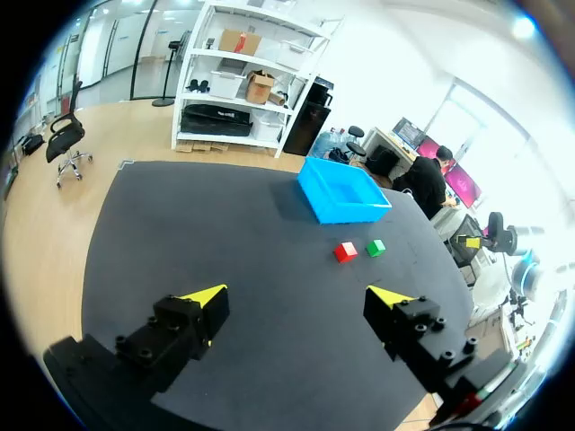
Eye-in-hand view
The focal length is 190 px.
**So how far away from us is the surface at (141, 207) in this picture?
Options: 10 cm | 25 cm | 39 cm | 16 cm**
25 cm

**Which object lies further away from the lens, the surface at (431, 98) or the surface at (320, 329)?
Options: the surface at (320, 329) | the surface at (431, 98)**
the surface at (431, 98)

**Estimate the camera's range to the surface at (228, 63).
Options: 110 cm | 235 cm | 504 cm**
110 cm

